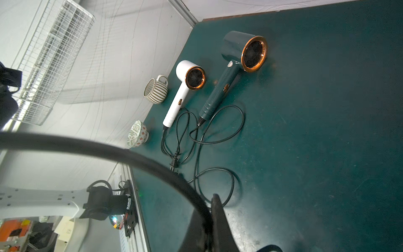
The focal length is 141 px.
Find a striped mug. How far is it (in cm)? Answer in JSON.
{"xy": [155, 90], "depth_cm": 63.0}
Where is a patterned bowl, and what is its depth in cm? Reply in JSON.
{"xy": [138, 135], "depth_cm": 60.1}
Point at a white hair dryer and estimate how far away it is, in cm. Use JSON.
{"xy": [187, 87], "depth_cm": 51.6}
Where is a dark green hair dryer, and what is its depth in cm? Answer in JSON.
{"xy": [231, 71], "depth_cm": 38.0}
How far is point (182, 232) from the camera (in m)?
0.35
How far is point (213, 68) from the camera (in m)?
0.51
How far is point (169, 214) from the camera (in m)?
0.40
